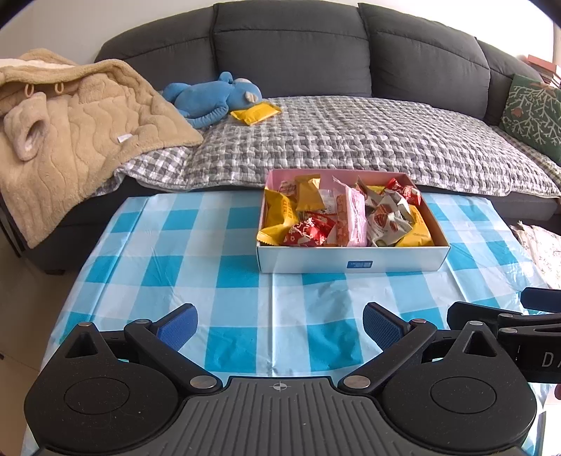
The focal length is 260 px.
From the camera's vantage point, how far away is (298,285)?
0.32 m

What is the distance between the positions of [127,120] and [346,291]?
674 mm

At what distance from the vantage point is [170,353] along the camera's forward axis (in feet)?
0.24

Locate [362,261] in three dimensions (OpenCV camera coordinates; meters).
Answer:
(0.099, 0.022, 0.307)

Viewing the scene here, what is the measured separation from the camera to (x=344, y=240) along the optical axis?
31.2 centimetres

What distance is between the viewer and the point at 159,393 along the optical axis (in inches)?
2.07

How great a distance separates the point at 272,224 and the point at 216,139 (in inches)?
13.34

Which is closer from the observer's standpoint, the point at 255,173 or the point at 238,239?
the point at 238,239

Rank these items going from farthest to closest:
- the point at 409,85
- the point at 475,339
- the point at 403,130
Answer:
1. the point at 409,85
2. the point at 403,130
3. the point at 475,339

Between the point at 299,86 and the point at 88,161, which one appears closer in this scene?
the point at 88,161

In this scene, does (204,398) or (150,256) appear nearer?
(204,398)

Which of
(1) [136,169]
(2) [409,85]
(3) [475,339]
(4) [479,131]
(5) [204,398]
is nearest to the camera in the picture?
(5) [204,398]

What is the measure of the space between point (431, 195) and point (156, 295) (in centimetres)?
51.2

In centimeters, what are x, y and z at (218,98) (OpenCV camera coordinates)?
(-17.6, -40.5, 64.1)

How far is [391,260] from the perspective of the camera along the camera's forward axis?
0.30 meters

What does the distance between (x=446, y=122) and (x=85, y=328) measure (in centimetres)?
94.6

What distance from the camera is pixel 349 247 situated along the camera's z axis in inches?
12.21

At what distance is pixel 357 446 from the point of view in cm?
3.9

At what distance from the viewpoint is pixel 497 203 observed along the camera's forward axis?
1.556ft

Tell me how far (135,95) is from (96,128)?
0.22 m

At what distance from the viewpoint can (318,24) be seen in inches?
27.48

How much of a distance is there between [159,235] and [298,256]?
0.23m

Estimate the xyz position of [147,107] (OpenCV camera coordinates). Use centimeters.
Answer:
(-37.7, -38.1, 60.0)
